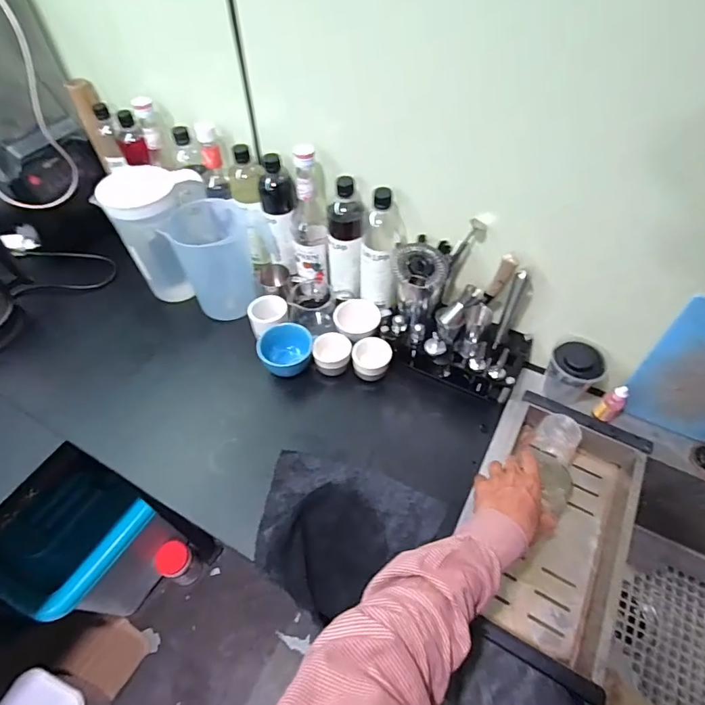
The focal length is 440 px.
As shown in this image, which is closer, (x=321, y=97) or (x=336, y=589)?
(x=336, y=589)

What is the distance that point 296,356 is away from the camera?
80.6 centimetres

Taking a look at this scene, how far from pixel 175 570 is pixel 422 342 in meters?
1.085

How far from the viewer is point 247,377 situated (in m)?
0.807

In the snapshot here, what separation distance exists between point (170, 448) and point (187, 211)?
0.416 meters

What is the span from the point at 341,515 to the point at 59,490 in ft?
2.922

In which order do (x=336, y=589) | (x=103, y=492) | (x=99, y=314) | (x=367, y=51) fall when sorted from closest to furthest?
(x=336, y=589) < (x=367, y=51) < (x=99, y=314) < (x=103, y=492)

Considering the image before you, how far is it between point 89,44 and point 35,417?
0.720m

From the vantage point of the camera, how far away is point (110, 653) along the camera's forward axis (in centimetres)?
130.7

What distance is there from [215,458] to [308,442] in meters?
0.154

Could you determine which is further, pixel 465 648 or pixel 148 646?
pixel 148 646

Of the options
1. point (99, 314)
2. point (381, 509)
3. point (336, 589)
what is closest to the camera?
point (336, 589)

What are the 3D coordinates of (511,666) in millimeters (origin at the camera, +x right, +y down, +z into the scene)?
(190, 375, 524)

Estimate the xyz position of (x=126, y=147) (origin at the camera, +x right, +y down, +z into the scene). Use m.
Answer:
(-0.451, -0.409, 0.876)

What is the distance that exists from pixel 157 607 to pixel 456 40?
1636mm

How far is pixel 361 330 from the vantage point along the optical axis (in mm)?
789

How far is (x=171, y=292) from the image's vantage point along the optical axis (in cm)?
87.7

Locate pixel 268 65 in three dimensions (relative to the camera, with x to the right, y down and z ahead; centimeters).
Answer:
(-14.5, -49.6, 75.7)

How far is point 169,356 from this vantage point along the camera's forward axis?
0.840 m

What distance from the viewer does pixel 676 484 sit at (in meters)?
0.677

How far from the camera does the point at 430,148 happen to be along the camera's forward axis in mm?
741

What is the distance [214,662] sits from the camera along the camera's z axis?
1.335 metres
